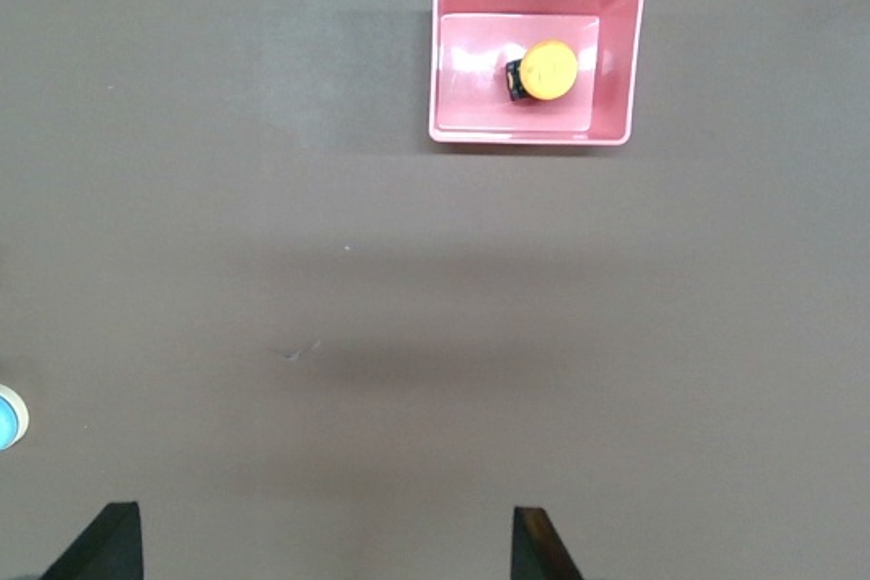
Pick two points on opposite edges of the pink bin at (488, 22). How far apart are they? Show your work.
Real size: about 15.2 cm
Edges: (433, 58), (635, 64)
Size in pixels = sqrt((635 - 433)^2 + (64 - 58)^2) = 202 px
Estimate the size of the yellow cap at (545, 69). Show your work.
Real size: about 3.9 cm
Edges: (519, 69), (577, 69)
Size in pixels = 577 - 519 = 58 px
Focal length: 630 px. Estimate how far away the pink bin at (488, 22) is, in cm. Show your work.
Depth = focal length * real size / size in pixels = 630 * 15.2 / 202 = 47.4 cm
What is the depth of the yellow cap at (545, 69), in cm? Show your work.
Depth = focal length * real size / size in pixels = 630 * 3.9 / 58 = 42.4 cm
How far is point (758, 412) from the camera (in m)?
0.569
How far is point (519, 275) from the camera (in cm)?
54.7
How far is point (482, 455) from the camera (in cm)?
58.7
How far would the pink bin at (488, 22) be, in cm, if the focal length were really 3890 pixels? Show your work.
Depth = focal length * real size / size in pixels = 3890 * 15.2 / 202 = 292.7 cm
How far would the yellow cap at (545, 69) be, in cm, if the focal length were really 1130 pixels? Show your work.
Depth = focal length * real size / size in pixels = 1130 * 3.9 / 58 = 76.0 cm
